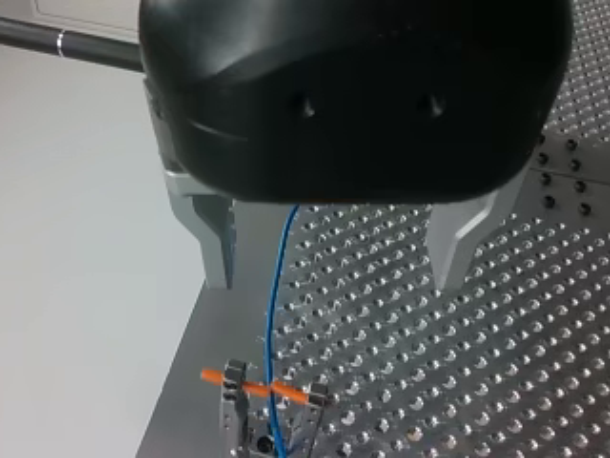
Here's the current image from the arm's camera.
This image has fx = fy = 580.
Distance from camera: which is greater, pixel (128, 220) or the orange crossbar at (290, 394)?
Answer:
Between pixel (128, 220) and the orange crossbar at (290, 394), the more distant from the lens is pixel (128, 220).
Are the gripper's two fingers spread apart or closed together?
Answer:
The gripper's two fingers are spread apart.
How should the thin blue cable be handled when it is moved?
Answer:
Gently, without kinking or pulling hard
Estimate how far the orange crossbar at (290, 394) lies from pixel (77, 252) in the physical scene.
Answer:
The actual distance between pixel (77, 252) and the orange crossbar at (290, 394) is close to 32.2 cm.
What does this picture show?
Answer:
A robot gripper with a black body and grey fingers is above a metal surface full of holes, with a blue cable running to a small metal fixture that has an orange bar.
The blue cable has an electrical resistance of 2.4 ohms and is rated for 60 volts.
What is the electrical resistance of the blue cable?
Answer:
2.4 ohms
